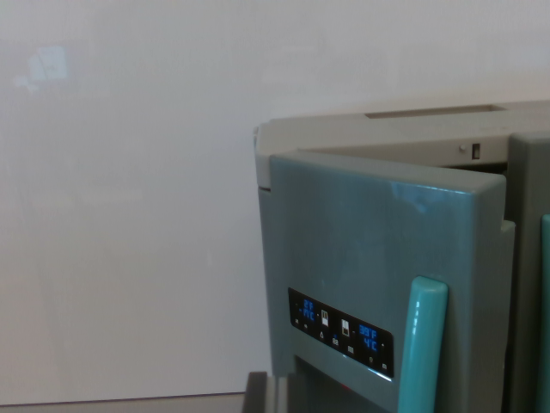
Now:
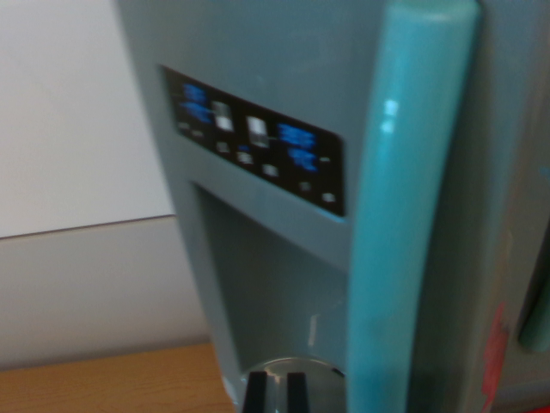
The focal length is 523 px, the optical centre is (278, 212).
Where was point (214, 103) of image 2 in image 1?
[322, 311]
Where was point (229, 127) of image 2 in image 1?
[327, 324]
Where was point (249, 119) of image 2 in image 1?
[342, 321]
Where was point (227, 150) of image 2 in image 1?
[323, 337]
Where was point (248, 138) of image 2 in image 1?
[341, 331]
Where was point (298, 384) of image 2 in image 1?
on the gripper
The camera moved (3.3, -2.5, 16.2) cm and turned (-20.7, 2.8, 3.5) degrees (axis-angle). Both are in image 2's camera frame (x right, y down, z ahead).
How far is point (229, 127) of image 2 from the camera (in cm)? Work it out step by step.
In image 1: (327, 324)
Lens distortion: small
With the camera's turn undone = (327, 324) rotated by (20.7, -2.8, -3.5) degrees = (302, 130)
Disparity in x = 302 - 229 = 73 px
Pixels from centre = 302 - 278 = 24 px
Depth = (focal length × move right - pixels from centre × move ahead) / disparity = (523 × 3.3 - 24 × 16.2) / 73 = (1725.9 - 388.8) / 73 = 1337.1 / 73 = 18.3 cm
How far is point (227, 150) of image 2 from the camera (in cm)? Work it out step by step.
In image 1: (323, 337)
Lens distortion: small
With the camera's turn undone = (323, 337) rotated by (20.7, -2.8, -3.5) degrees = (298, 143)
Disparity in x = 298 - 227 = 71 px
Pixels from centre = 298 - 278 = 20 px
Depth = (focal length × move right - pixels from centre × move ahead) / disparity = (523 × 3.3 - 20 × 16.2) / 71 = (1725.9 - 324) / 71 = 1401.9 / 71 = 19.7 cm
